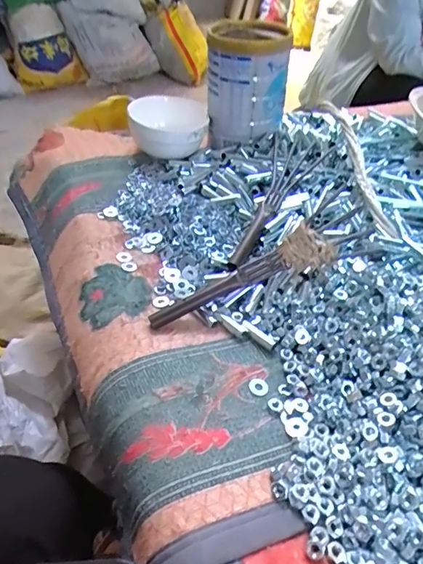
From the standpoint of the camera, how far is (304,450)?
1.258 feet

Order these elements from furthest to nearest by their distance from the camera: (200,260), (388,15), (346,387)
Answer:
(388,15) > (200,260) > (346,387)

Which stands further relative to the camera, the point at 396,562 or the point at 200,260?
the point at 200,260

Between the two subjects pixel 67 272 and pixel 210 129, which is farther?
pixel 210 129

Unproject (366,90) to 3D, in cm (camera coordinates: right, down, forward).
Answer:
(45.4, -56.1, 133.0)

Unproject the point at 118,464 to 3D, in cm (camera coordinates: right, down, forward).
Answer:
(-7.9, 15.6, 38.7)

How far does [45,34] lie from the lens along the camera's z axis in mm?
1920

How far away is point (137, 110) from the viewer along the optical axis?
722 millimetres

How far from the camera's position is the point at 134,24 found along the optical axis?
7.557ft

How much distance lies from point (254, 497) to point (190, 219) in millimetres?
347

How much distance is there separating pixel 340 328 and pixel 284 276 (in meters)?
0.094

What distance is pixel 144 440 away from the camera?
38.2cm

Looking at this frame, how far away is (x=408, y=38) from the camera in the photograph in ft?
3.856

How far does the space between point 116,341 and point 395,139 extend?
572 millimetres

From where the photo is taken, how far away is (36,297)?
43.48 inches

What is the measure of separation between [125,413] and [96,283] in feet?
0.569

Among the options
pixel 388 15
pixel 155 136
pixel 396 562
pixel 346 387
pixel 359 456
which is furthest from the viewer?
pixel 388 15

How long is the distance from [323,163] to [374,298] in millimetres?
306

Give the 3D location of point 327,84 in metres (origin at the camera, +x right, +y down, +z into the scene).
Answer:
(0.362, -0.616, 1.417)

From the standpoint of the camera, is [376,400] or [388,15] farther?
[388,15]

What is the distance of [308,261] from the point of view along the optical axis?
50.4 centimetres

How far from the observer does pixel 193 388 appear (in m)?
0.420

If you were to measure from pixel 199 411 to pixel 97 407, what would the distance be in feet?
0.337
